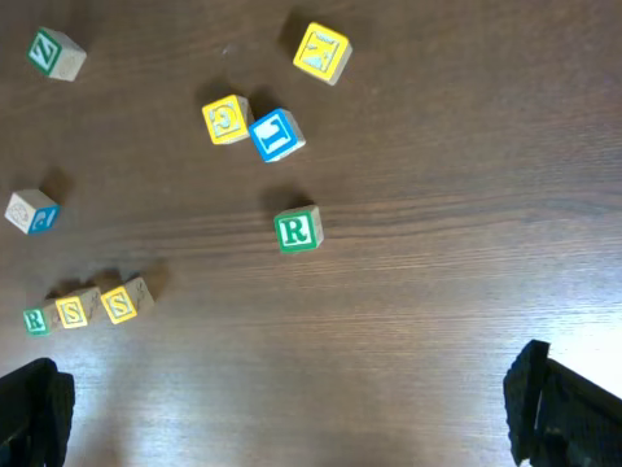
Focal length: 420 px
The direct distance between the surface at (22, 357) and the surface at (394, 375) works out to 16.4 inches.
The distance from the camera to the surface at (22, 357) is 17.9 inches.
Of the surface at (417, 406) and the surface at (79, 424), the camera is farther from the surface at (79, 424).
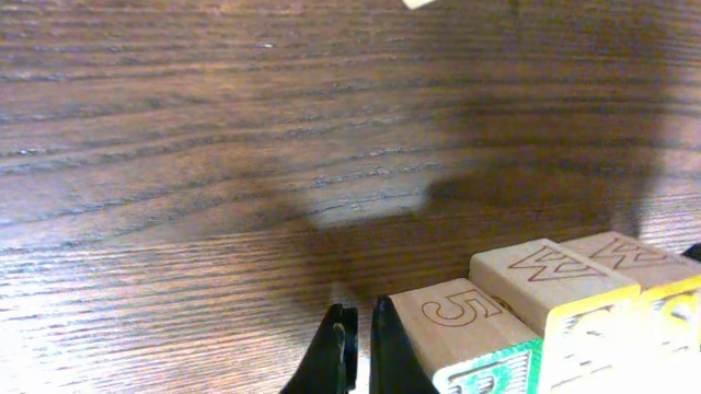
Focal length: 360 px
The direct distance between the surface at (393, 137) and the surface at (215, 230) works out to 2.0 inches.
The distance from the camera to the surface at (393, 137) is 3.6 inches.
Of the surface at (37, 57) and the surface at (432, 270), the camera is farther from the surface at (432, 270).
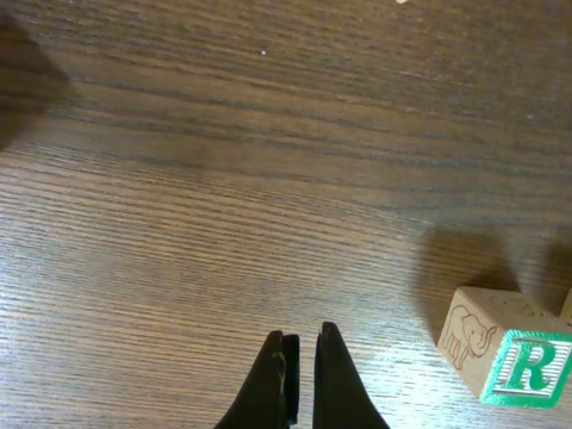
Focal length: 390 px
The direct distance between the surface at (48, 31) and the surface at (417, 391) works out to 7.4 inches.
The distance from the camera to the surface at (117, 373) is 5.8 inches.
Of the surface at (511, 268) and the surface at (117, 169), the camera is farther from the surface at (511, 268).
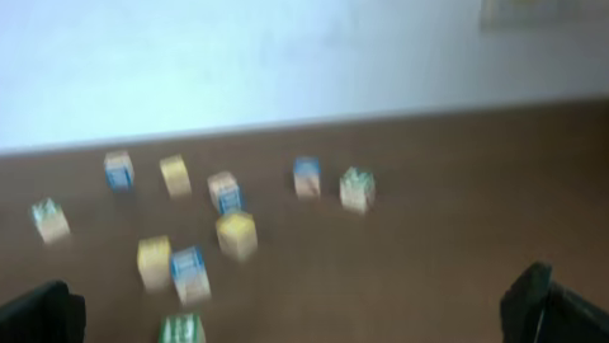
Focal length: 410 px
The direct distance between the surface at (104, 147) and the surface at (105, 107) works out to 2.7 inches.
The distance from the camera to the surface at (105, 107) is 25.0 inches.
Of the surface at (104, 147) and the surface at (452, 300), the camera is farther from the surface at (104, 147).
